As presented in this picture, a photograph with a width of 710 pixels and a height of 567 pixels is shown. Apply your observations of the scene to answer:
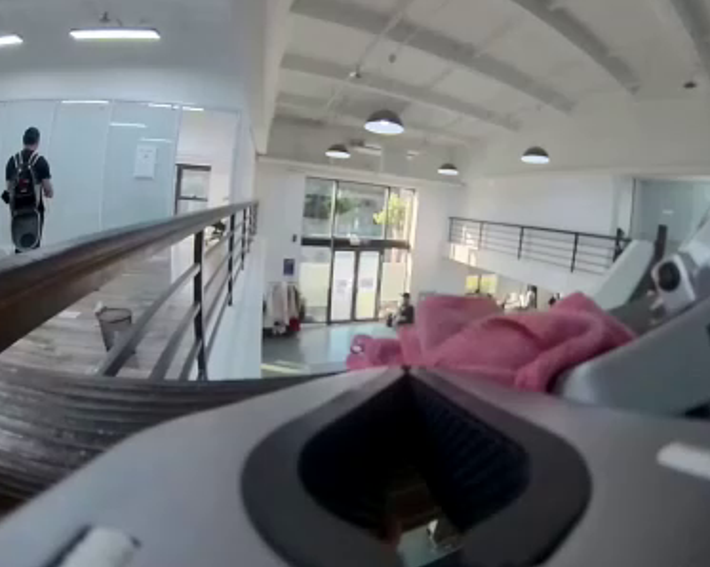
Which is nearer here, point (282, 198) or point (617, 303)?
point (617, 303)

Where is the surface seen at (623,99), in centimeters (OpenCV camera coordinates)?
(487.8, -316.7, 311.4)

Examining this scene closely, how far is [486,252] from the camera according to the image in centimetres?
683.6

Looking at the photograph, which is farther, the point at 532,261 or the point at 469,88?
the point at 532,261

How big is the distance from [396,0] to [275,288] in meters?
6.564

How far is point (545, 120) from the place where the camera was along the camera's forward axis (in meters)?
4.750

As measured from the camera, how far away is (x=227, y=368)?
1645 millimetres

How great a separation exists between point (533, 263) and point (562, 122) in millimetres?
3188

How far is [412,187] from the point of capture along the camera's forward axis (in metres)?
7.458

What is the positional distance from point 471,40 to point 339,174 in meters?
4.611

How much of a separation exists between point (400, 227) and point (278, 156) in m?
3.751

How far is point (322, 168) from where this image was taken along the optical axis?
6.822 metres

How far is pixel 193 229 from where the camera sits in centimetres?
102.7

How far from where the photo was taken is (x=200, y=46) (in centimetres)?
312.6

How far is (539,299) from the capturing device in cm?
758.4

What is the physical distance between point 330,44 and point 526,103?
4.031 metres

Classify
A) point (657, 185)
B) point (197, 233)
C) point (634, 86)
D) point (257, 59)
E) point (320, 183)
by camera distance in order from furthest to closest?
point (320, 183), point (657, 185), point (634, 86), point (257, 59), point (197, 233)

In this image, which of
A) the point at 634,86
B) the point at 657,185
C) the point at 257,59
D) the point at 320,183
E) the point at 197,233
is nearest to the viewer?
the point at 197,233

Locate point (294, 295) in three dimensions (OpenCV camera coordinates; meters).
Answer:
(-1.575, 0.338, 7.501)

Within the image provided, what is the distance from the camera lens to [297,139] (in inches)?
257.70

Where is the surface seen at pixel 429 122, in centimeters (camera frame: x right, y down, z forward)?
(173.3, -384.4, 596.2)

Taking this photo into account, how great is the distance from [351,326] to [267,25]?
7.873 metres
